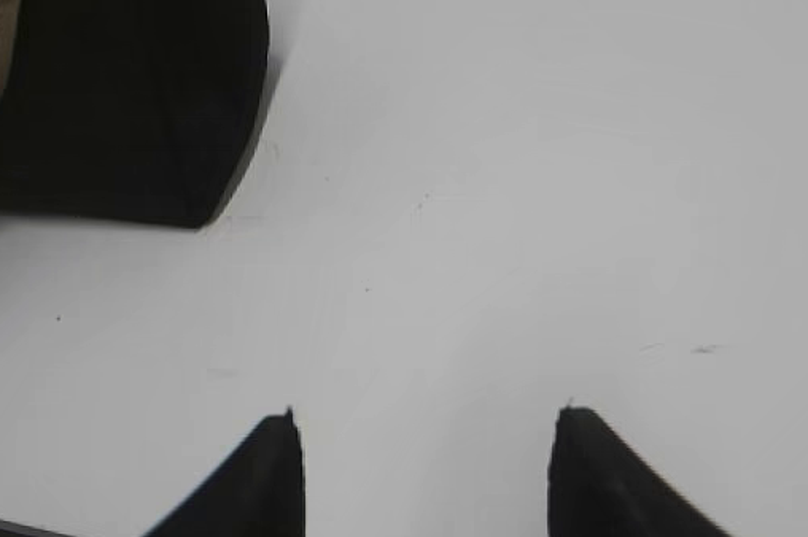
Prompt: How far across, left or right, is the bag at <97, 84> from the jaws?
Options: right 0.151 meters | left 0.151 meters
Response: left 0.151 meters

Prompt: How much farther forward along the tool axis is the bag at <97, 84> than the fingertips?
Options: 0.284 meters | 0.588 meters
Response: 0.284 meters

